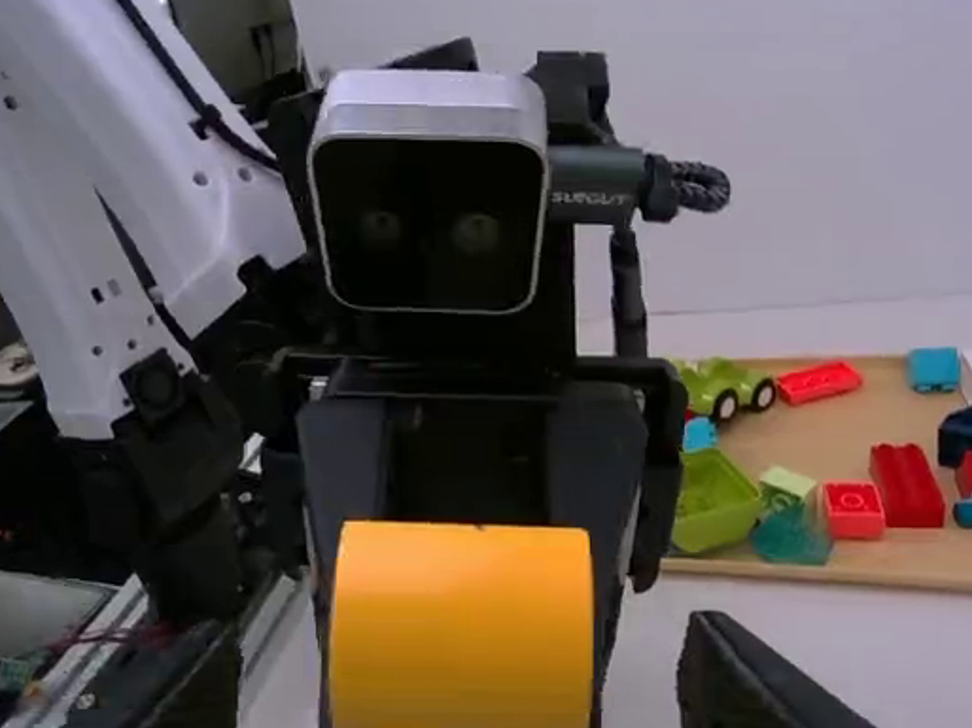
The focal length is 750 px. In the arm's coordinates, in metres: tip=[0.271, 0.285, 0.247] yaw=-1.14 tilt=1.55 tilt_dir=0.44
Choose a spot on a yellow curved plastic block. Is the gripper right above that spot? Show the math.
Yellow curved plastic block: pixel (462, 632)
Where the gripper would land: (465, 657)
Gap right in the picture ≈ 0.001 m
Gap up in the picture ≈ -0.005 m, after correcting for the viewing angle (in raw pixels, the point is above the landing spot)
Picture right, in the arm's axes = (cos(yaw), sin(yaw)) = (cos(-1.14), sin(-1.14)) = (0.418, -0.909)
Picture up, in the arm's axes = (-sin(yaw), cos(yaw)) = (0.909, 0.418)
Move = gap right × picture right + gap up × picture up = 0.001 × (0.418, -0.909) + (-0.005) × (0.909, 0.418) = (-0.004, -0.003) m
Target = tip + move = (0.271, 0.285) + (-0.004, -0.003) = (0.267, 0.282) m
Distance to move = √((-0.004)² + (-0.003)²) = 0.005 m
Lined up (within 0.02 m)? 0.005 < 0.02, so yes
